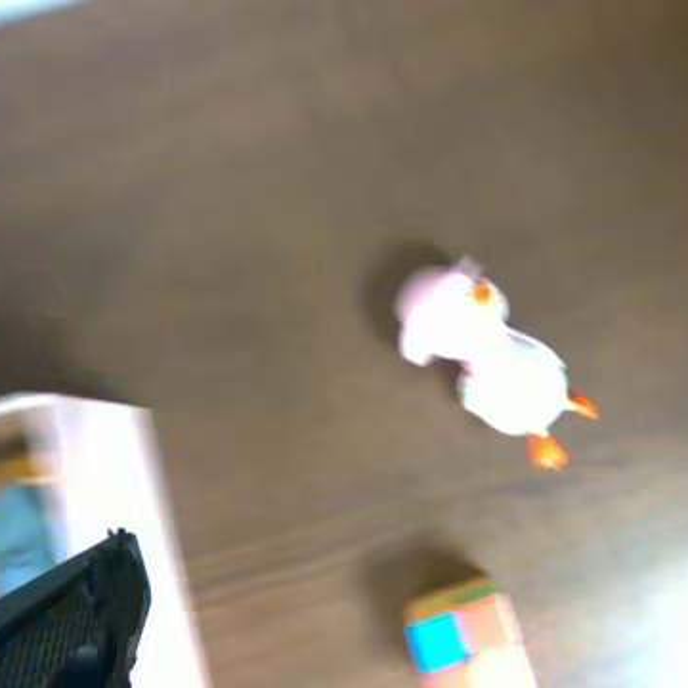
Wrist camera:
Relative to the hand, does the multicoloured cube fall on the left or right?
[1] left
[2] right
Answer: [2] right
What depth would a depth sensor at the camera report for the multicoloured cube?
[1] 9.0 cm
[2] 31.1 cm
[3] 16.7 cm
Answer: [2] 31.1 cm
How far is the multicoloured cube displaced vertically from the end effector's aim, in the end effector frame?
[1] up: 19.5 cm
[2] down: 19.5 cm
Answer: [2] down: 19.5 cm
